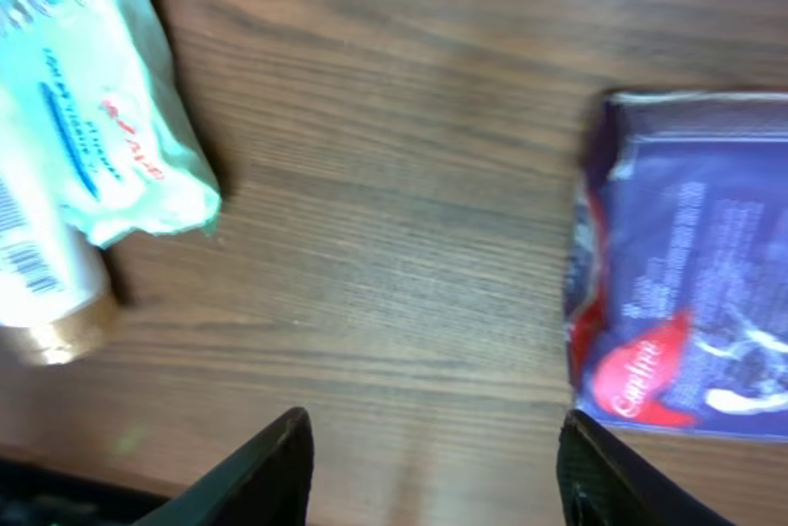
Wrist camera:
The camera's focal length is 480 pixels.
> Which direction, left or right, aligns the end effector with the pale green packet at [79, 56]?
left
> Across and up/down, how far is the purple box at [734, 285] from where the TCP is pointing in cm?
right by 9.6, then up by 0.1
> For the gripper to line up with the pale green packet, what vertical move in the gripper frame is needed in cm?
up by 6.8
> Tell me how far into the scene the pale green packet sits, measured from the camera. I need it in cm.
17.6
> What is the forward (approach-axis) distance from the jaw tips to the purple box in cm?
6.3
